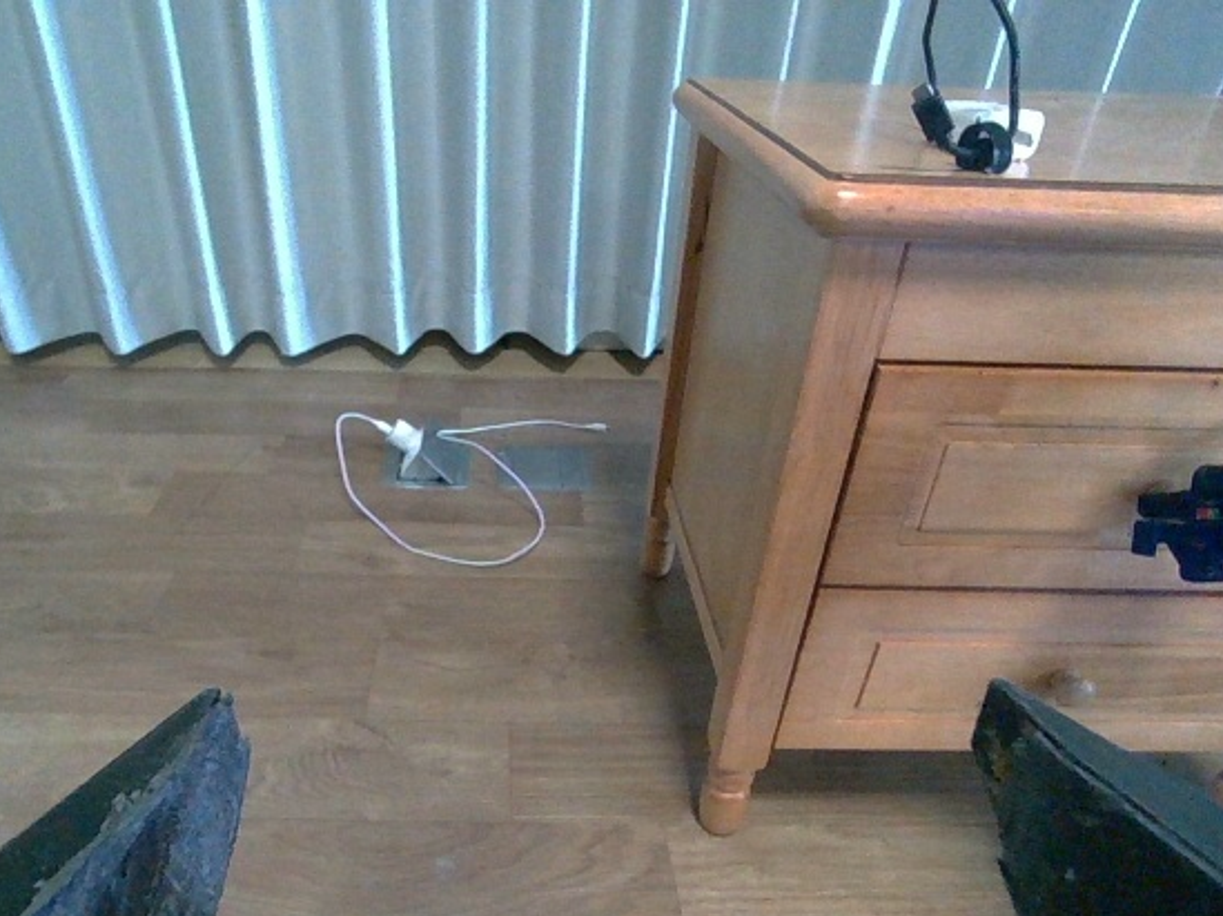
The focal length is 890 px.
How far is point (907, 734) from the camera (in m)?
0.639
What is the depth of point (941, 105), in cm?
39.7
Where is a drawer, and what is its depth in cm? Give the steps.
Pixel: (994, 478)
Edges: (849, 475), (1188, 482)
Span in pixels = √((1188 - 849)² + (482 - 475)²) = 339 px
Actual span ≈ 20.1 cm
Distance = focal length × actual span / span in pixels = 890 × 20.1 / 339 = 52.8 cm
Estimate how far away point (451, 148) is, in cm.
132.1
